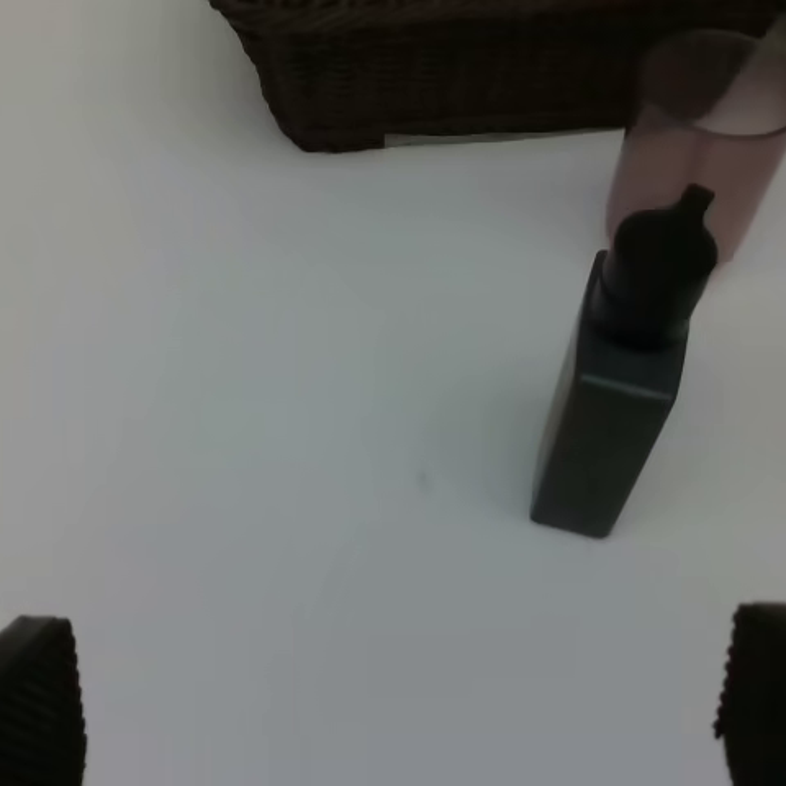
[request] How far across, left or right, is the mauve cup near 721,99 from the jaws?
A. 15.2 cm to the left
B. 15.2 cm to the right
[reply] B
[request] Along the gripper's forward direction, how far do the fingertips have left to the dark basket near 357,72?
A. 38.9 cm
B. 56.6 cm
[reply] A
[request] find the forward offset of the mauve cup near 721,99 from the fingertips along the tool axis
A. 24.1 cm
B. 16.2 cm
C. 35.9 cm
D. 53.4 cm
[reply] C
